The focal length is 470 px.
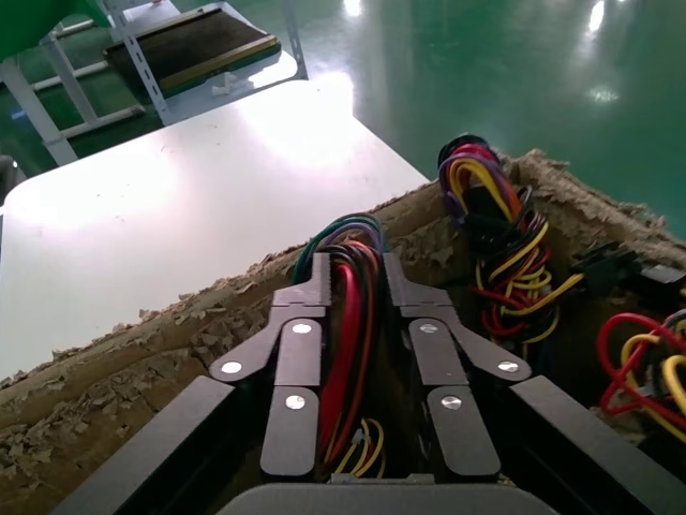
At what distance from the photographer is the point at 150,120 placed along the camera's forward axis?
7.155 ft

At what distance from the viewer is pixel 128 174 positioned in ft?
2.479

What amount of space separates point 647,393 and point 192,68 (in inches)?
65.16

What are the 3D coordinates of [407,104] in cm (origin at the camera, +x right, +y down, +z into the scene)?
(28.2, -66.8, 206.1)

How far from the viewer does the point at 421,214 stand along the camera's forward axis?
0.200 metres

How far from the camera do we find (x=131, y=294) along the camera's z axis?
0.571 metres

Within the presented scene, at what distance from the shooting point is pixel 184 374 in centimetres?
17.7

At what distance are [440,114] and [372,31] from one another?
99.1 cm

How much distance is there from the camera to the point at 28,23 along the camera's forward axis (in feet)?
3.467

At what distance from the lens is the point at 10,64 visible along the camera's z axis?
1137mm

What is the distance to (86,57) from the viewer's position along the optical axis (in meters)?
2.836

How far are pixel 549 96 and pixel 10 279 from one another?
191.5 centimetres

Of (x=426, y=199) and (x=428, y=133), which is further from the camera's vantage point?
(x=428, y=133)

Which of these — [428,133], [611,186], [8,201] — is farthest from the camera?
[428,133]

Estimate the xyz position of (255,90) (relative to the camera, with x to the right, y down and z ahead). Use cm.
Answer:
(-28.1, -53.4, 149.2)

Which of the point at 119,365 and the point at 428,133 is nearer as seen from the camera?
the point at 119,365

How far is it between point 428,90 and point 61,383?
214.3cm

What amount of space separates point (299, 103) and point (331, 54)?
1.927m

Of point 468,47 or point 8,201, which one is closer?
point 8,201

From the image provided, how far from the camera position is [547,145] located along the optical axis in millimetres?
1684

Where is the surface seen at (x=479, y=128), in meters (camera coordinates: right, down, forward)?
(0.527, -0.499, 1.831)

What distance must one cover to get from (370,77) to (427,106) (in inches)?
16.95

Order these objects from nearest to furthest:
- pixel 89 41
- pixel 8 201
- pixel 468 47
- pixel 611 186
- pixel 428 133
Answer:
pixel 8 201 < pixel 611 186 < pixel 428 133 < pixel 468 47 < pixel 89 41
